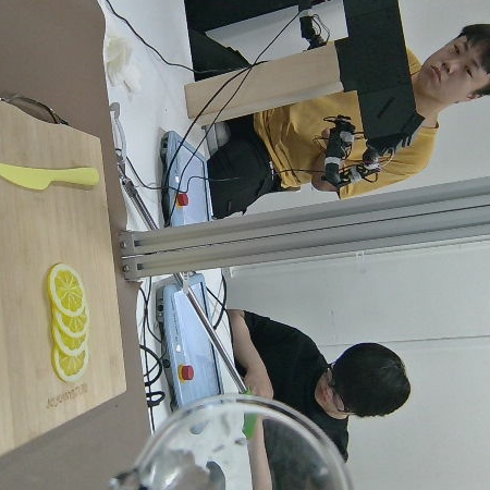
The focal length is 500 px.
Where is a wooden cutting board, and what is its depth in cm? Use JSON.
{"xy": [14, 231], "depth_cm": 49.2}
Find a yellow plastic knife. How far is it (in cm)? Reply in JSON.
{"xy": [33, 179], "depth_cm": 52.3}
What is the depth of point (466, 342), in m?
2.249
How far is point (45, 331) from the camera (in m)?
0.510
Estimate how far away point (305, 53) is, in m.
1.230
